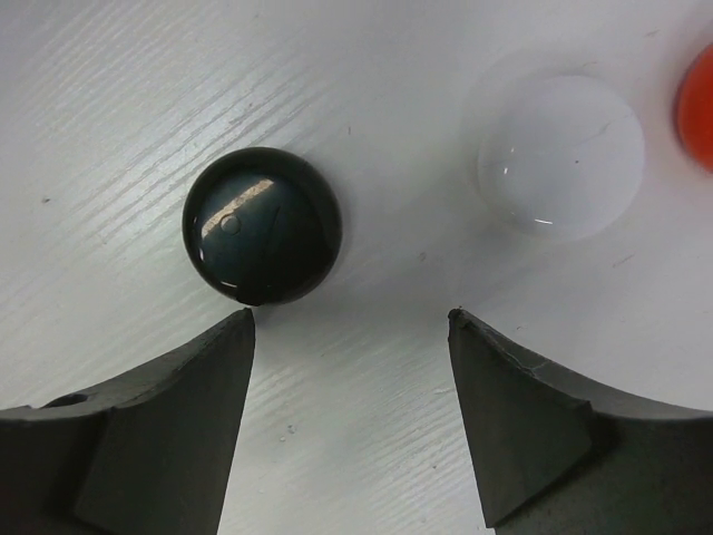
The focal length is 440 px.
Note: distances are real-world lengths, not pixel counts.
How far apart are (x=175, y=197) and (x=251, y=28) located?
0.192 ft

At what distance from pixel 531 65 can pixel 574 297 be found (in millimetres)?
79

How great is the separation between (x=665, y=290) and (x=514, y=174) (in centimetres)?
7.6

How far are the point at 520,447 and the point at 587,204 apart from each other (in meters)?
0.080

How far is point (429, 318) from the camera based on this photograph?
15.4cm

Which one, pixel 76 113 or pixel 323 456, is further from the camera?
pixel 323 456

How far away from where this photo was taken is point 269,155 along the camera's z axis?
0.127 m

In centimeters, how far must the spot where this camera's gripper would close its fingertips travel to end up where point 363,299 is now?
0.8

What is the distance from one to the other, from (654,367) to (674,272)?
0.119 ft

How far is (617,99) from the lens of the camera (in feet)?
0.419

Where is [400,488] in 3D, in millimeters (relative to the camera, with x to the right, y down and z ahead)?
(17, 86, 170)

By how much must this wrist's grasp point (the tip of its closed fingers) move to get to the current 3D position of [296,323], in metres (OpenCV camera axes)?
(-0.019, 0.003, 0.004)

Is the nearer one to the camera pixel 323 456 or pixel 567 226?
pixel 567 226

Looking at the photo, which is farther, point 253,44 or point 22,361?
point 22,361

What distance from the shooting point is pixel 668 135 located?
0.142m

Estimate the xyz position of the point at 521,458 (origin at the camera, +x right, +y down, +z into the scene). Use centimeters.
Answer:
(3.3, 3.8, 8.6)

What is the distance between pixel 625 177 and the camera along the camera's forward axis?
0.129 meters

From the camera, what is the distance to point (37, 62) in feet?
0.439

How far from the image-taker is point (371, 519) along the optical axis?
17.3 centimetres

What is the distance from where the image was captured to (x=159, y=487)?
77mm

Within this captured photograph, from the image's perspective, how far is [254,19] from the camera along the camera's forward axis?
0.434 feet

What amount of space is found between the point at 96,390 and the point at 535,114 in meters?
0.133

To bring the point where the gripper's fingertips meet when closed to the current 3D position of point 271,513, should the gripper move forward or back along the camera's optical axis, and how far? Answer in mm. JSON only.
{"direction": "forward", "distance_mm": 22}

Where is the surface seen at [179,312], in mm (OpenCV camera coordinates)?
(-62, 15, 152)

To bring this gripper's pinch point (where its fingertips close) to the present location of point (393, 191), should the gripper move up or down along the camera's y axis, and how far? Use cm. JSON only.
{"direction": "up", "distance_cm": 4.3}
